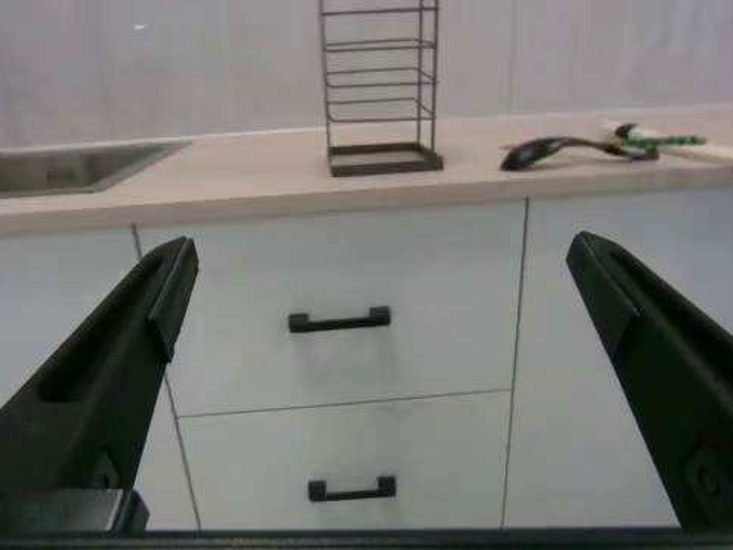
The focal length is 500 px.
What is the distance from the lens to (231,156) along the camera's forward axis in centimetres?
70.5

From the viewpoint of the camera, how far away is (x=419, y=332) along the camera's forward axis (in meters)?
0.519

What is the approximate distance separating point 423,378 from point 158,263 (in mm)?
450

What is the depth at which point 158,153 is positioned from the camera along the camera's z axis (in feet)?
2.444

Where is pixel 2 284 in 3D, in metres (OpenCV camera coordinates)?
(-0.340, 0.009, 0.452)

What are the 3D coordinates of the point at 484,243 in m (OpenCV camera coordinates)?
(0.116, -0.030, 0.494)

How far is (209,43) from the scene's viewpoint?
3.053ft

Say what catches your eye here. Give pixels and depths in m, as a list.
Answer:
- drawers [341, 320]: 0.483 m

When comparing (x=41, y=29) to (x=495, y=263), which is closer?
(x=495, y=263)

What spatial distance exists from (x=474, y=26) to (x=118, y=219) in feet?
2.723

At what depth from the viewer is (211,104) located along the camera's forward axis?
0.967 m

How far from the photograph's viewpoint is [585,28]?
1.029m

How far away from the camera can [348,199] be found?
454 mm

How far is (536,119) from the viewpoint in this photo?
1.043 meters

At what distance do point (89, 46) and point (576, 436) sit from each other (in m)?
1.031

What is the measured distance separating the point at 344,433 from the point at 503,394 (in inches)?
7.15

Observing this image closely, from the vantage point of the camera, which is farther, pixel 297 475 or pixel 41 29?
pixel 41 29

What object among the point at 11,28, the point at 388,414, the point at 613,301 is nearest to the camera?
the point at 613,301
